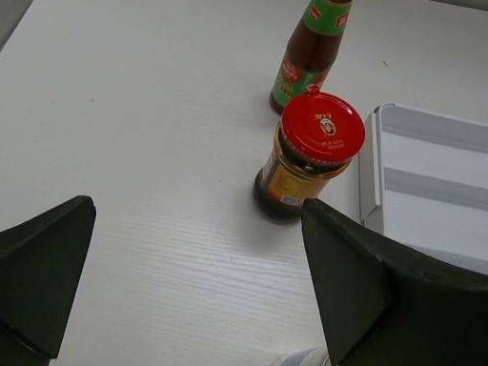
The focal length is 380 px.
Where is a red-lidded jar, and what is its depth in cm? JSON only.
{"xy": [318, 135], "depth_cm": 28.0}
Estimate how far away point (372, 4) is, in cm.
58.8
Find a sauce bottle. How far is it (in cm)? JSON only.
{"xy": [313, 48], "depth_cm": 36.7}
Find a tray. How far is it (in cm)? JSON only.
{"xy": [439, 174], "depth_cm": 42.7}
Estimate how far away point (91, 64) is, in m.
0.47
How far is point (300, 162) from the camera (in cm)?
28.9
